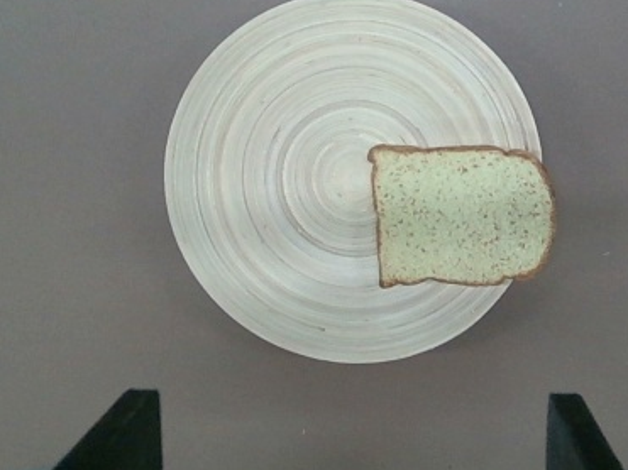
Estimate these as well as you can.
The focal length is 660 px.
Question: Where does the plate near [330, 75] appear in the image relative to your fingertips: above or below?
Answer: In the image, the plate near [330, 75] is above the fingertips.

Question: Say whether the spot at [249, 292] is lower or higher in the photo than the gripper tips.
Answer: The spot at [249, 292] is higher in the photo.

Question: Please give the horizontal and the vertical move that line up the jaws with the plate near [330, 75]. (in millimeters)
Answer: Move 44 millimeters to the left and 96 millimeters up.

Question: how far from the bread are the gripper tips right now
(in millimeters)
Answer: Around 356 millimeters, I'd say.

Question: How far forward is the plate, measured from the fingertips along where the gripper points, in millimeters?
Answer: 373 millimeters or so.

